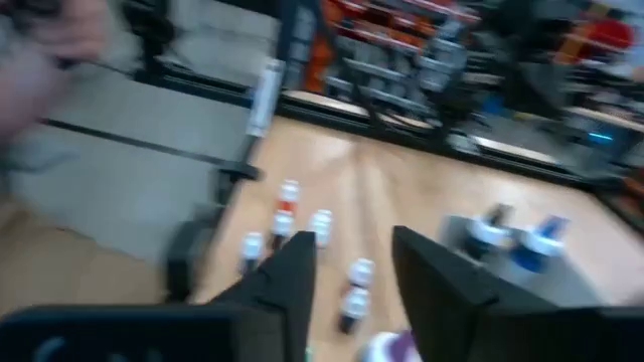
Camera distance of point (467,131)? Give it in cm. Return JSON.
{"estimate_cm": 68.7}
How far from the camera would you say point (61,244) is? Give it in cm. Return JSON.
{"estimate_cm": 51.8}
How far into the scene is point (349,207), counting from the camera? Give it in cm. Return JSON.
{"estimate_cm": 45.6}
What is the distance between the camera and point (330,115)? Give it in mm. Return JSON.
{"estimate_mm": 681}
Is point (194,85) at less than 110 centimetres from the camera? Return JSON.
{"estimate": true}
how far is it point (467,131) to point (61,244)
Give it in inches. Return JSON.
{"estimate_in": 30.4}
